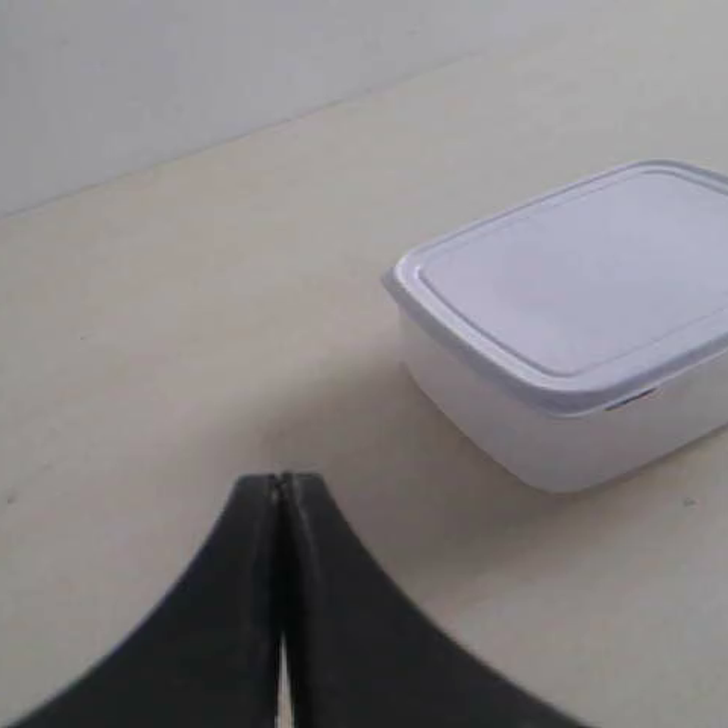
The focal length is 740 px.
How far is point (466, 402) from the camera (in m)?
0.338
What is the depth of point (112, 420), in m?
0.405
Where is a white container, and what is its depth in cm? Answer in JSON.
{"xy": [583, 325], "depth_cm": 30.4}
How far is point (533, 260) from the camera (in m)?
0.346
